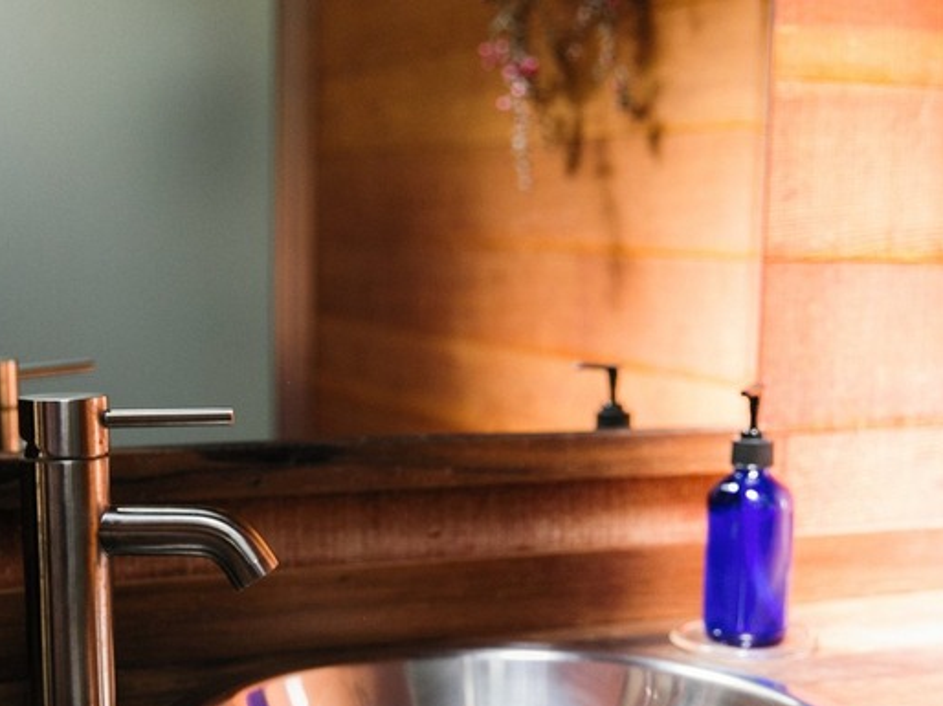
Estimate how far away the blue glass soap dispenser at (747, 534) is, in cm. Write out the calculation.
Edges: (756, 388), (740, 648)
True size ~ 23.8 cm
Size in pixels = sqrt((756 - 740)**2 + (648 - 388)**2) = 260 px
Focal length ~ 1520 px
Distance from the camera = focal length * true size / size in pixels = 1520 * 23.8 / 260 = 139.1 cm
